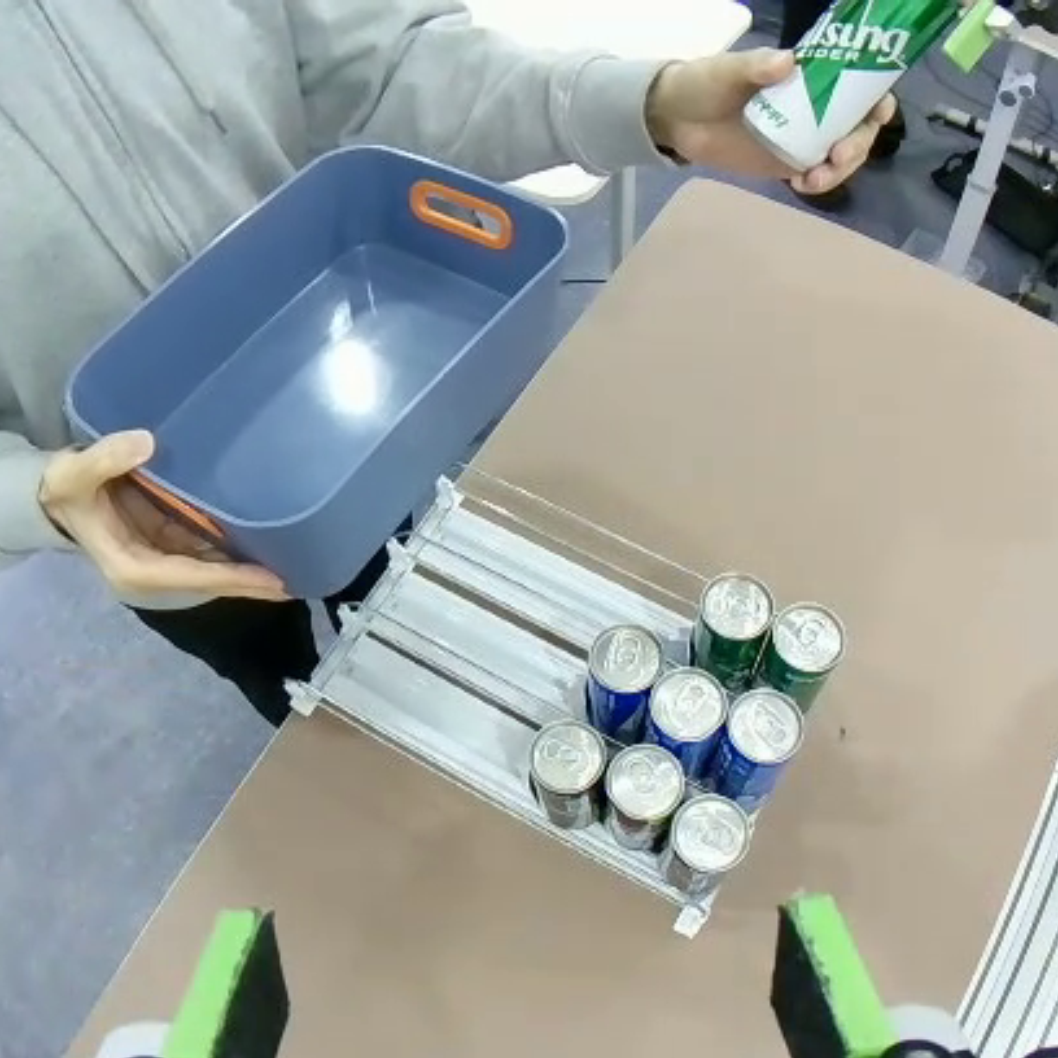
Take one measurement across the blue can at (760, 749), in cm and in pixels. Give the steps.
True span ≈ 4.6 cm
Opposite edges: (725, 732), (788, 763)
Span in pixels = sqrt((788 - 725)^2 + (763 - 732)^2) = 70 px
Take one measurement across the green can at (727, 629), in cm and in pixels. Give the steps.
True span ≈ 5.0 cm
Opposite edges: (695, 621), (765, 639)
Span in pixels = sqrt((765 - 695)^2 + (639 - 621)^2) = 72 px
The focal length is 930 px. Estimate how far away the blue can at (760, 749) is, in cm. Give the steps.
Distance from the camera = focal length * true span / span in pixels = 930 * 4.6 / 70 = 61.1 cm
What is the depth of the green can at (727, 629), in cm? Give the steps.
Distance from the camera = focal length * true span / span in pixels = 930 * 5.0 / 72 = 64.6 cm
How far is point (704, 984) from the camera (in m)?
0.662
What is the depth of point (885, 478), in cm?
83.2
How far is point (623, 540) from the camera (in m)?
0.814
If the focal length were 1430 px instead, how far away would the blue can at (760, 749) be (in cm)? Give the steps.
Distance from the camera = focal length * true span / span in pixels = 1430 * 4.6 / 70 = 94.0 cm
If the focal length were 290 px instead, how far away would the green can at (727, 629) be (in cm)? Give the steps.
Distance from the camera = focal length * true span / span in pixels = 290 * 5.0 / 72 = 20.1 cm
